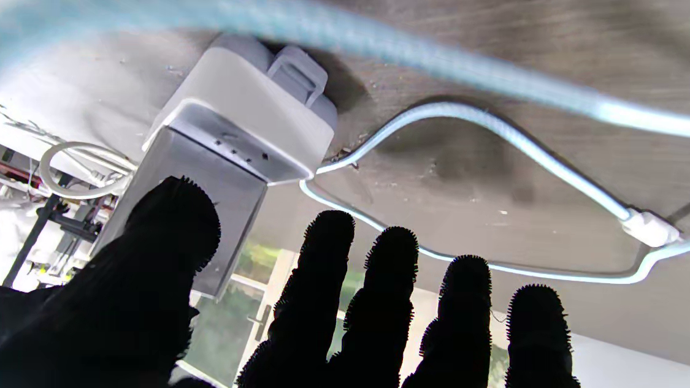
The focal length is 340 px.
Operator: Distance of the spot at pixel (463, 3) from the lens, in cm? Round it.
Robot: About 7 cm
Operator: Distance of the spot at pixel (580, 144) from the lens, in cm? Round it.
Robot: About 10 cm
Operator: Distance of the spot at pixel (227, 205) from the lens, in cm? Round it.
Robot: About 14 cm
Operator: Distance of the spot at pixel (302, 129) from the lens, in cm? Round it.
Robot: About 12 cm
